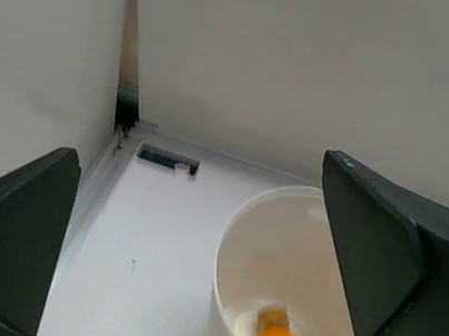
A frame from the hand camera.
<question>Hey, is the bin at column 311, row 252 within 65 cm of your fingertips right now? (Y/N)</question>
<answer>Y.</answer>
